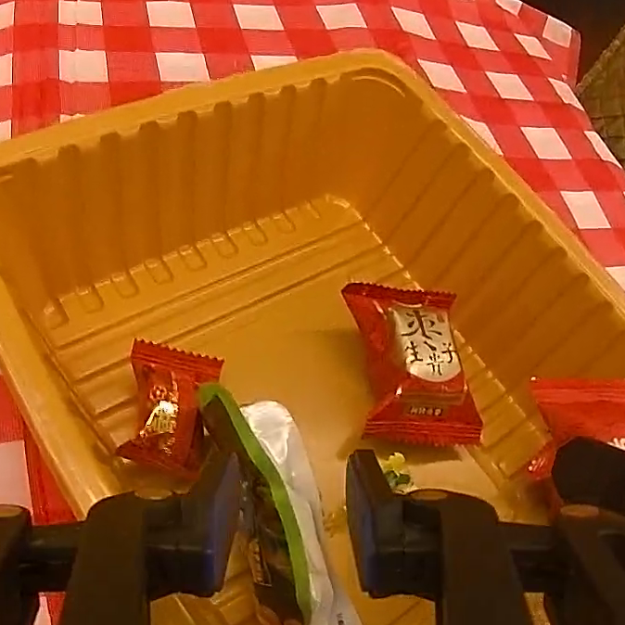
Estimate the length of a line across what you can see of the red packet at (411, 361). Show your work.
True size ~ 6.3 cm
Edges: (400, 289), (425, 442)
Size in the image = sqrt((425 - 400)**2 + (442 - 289)**2) = 155 px
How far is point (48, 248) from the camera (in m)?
0.25
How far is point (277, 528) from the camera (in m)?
0.21
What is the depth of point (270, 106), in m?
0.28
